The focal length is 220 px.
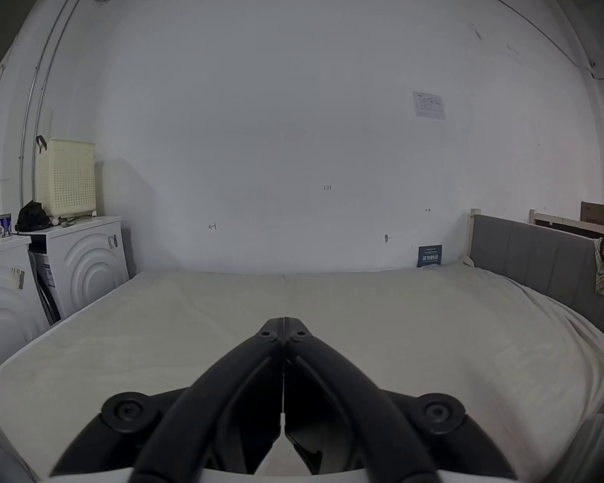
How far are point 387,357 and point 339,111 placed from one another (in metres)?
1.150

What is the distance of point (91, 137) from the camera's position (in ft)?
3.362

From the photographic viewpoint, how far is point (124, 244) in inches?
47.64

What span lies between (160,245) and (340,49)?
5.385 ft

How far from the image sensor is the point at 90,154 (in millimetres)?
904

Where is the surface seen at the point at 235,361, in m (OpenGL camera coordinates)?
(-0.024, -0.046, -0.074)

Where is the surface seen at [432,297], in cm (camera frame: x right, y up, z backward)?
(55.2, -24.5, -83.1)

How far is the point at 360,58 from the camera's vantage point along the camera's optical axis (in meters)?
0.984

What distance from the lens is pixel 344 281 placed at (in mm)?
1076

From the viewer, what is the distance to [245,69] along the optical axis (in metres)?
0.988

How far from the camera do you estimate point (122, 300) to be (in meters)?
0.730

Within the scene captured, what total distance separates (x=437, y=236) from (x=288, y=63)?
135.1 centimetres

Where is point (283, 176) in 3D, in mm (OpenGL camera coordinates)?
(-94, 345, -1139)

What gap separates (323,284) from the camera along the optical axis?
1042 millimetres

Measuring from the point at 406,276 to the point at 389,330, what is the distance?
514mm

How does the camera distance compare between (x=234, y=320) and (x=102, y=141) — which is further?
(x=102, y=141)

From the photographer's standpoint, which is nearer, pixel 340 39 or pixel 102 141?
pixel 340 39

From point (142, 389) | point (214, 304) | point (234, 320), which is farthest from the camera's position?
point (214, 304)

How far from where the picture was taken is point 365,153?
1.119 metres

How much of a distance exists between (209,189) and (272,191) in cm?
35.8

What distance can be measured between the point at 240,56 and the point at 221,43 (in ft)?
0.604

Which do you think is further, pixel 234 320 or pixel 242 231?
pixel 242 231

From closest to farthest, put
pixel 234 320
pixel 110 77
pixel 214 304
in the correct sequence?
pixel 234 320 → pixel 214 304 → pixel 110 77
